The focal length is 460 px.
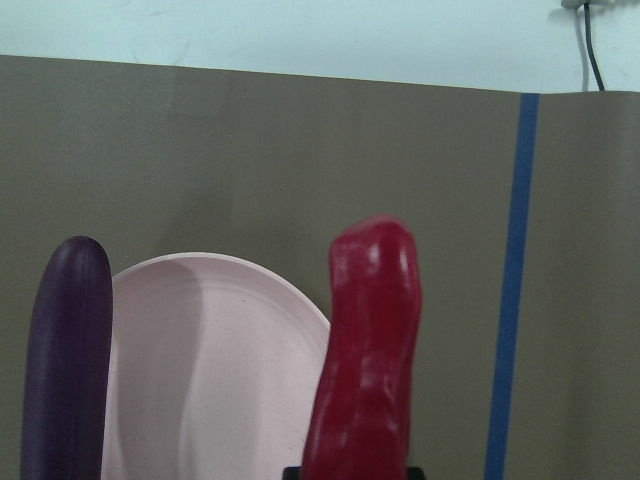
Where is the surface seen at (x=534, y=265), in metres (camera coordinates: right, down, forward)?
(0.124, 0.014, 0.268)

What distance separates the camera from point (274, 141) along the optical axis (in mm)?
305

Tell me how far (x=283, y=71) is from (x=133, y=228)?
199 mm

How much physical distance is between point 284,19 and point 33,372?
34.7cm

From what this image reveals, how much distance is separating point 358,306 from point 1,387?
0.297 meters

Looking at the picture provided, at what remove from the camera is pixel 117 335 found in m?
0.294

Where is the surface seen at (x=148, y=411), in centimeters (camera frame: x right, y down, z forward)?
(-10.7, 10.6, 28.9)

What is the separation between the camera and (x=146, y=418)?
289 mm

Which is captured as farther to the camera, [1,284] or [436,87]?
[1,284]

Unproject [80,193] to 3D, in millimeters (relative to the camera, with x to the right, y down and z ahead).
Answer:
(-168, -34, 325)

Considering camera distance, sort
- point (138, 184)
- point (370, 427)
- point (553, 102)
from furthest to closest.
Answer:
point (138, 184)
point (553, 102)
point (370, 427)

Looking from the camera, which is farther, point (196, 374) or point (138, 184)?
point (138, 184)

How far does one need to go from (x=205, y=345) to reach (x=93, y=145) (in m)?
0.165

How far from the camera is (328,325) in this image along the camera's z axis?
9.97 inches

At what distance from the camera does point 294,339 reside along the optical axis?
0.908ft

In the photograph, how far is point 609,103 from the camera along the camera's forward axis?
0.887 feet

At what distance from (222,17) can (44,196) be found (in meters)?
0.232

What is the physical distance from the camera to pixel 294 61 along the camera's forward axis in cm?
41.6

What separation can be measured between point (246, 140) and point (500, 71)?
0.732 ft

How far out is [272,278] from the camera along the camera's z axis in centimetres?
26.3

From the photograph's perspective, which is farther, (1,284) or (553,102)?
(1,284)

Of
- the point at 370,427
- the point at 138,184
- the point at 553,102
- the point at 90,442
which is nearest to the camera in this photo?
the point at 370,427

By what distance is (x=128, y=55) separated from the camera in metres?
0.447
